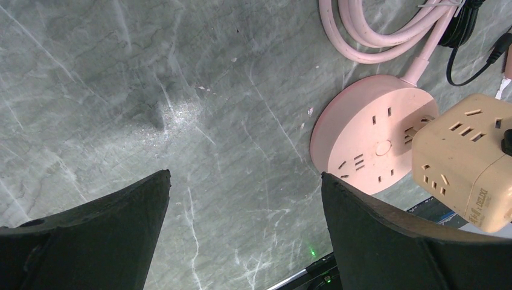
Q1. how far left-right is the tan plug adapter relative to the hand
Use centimeters.
A1. right 12.1 centimeters

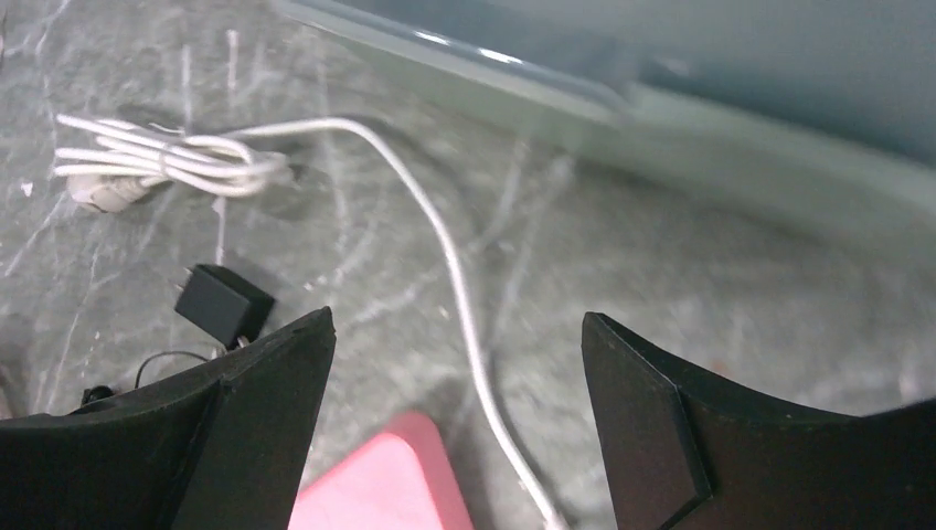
Q2. how far left-right is the pink power strip relative to the hand
Use centimeters.
A2. left 3.9 centimeters

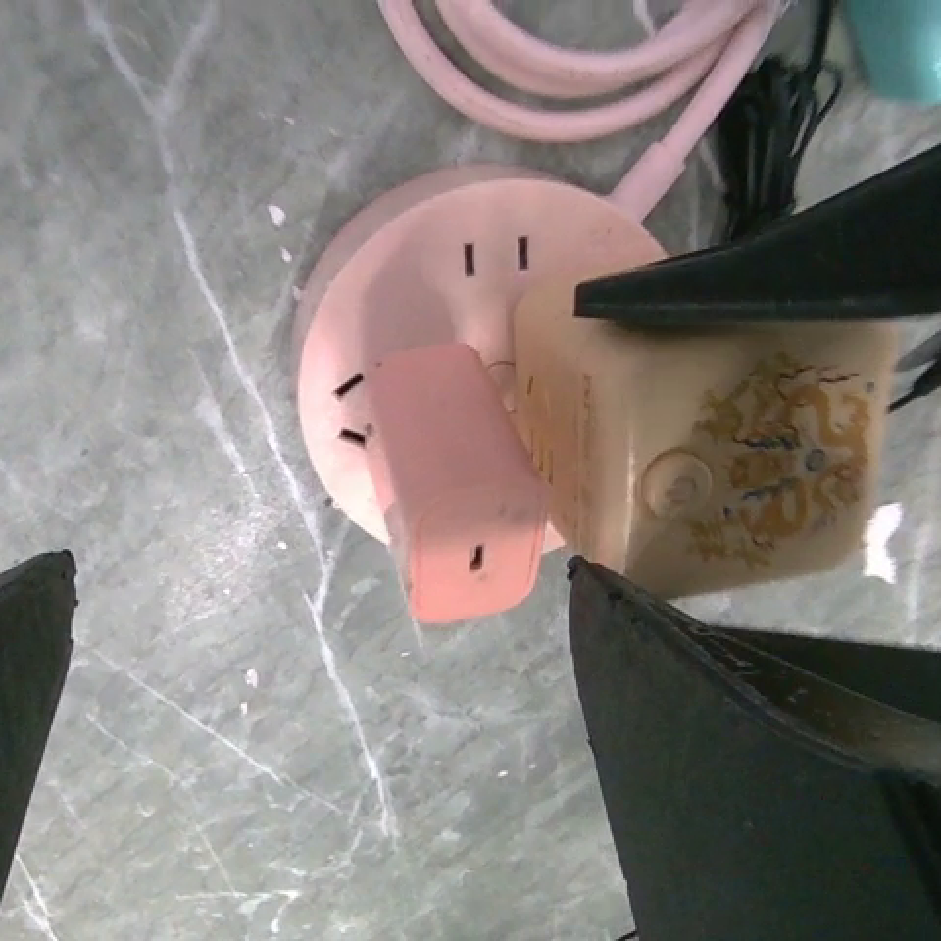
Q3. how far left-right is the pink plug block relative to the hand
Use centimeters.
A3. right 2.5 centimeters

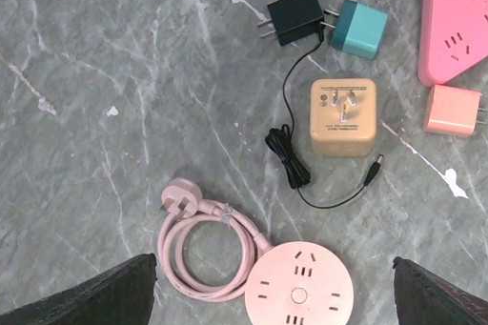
Q4. how far left-right is the blue-green plug @ x=362, y=19 relative to the hand
Use centimeters.
A4. right 7.2 centimeters

